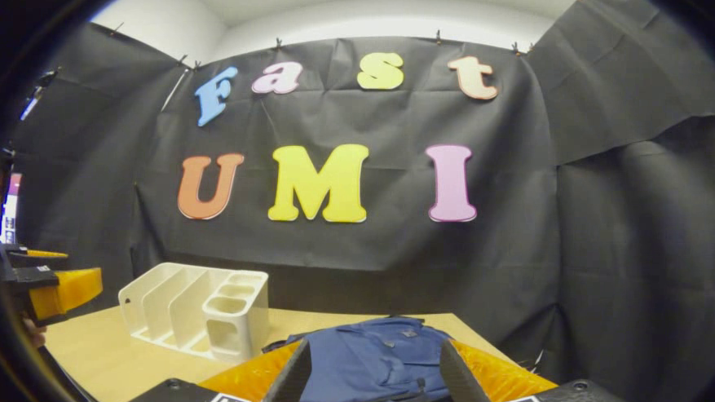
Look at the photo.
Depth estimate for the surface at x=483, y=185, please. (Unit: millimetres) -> 847 mm
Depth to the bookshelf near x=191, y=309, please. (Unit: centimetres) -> 49 cm
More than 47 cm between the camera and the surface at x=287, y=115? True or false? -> true
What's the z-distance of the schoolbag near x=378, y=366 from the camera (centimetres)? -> 32 cm
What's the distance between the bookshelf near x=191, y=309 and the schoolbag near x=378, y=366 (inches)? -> 18 in
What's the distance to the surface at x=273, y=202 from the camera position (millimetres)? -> 945 mm
